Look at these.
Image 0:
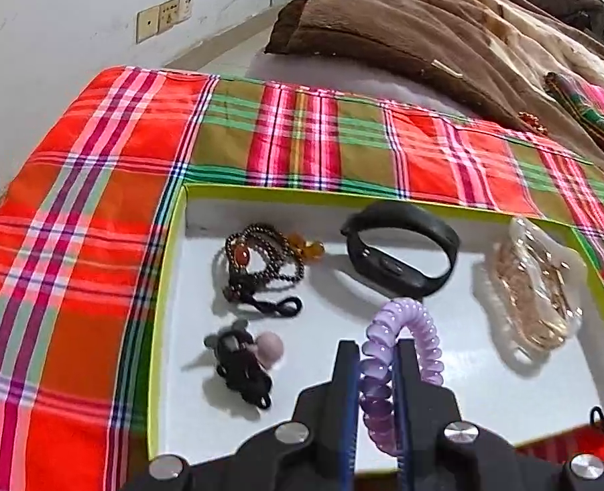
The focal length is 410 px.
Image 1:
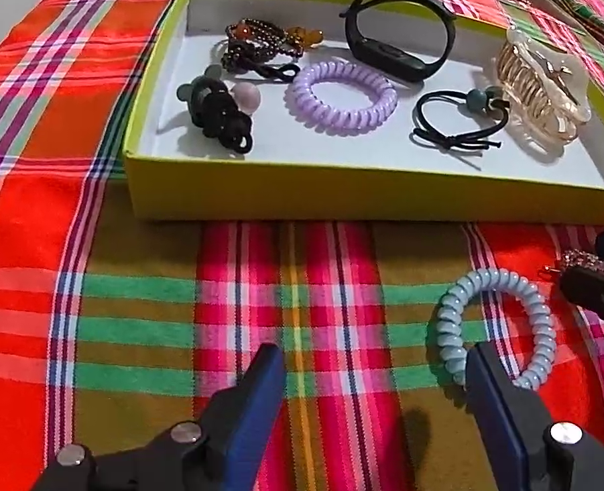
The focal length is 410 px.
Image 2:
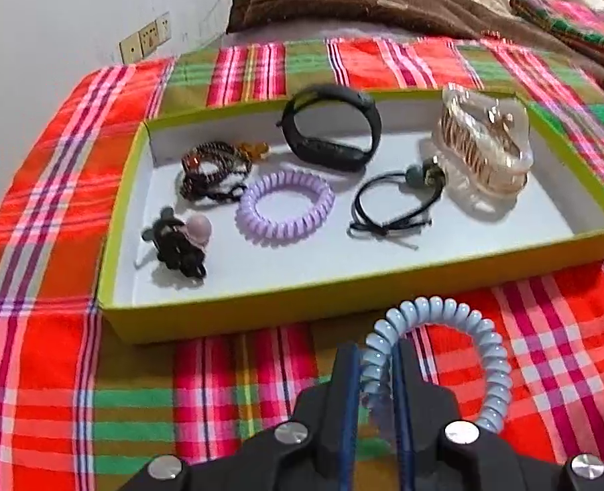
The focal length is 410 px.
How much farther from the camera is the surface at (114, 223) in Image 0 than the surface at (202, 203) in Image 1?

94 mm

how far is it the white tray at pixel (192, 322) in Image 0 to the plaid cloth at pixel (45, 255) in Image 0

104 mm

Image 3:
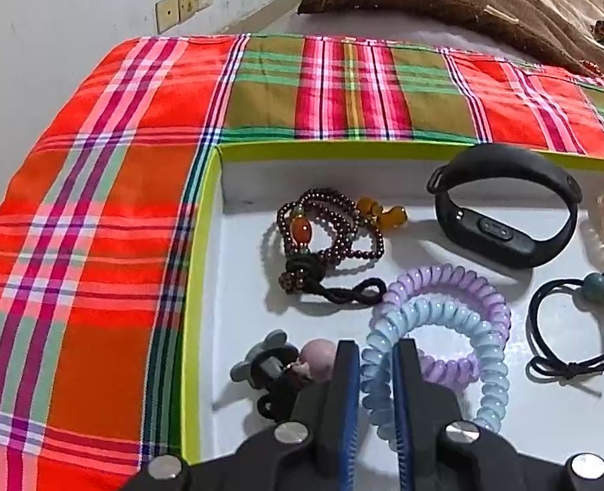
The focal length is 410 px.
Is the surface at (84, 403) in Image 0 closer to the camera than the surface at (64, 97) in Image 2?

Yes

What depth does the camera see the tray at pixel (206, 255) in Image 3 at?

149 mm

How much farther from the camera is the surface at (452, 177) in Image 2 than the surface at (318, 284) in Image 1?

104 mm

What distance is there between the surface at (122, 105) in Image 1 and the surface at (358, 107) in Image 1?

119 mm

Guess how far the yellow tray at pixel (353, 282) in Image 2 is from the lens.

171 mm

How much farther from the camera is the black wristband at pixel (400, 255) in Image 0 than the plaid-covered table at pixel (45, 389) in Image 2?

87 mm

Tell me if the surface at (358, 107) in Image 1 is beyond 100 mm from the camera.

Yes

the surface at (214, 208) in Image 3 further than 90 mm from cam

Yes

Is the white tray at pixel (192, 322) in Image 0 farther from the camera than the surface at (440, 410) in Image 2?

Yes

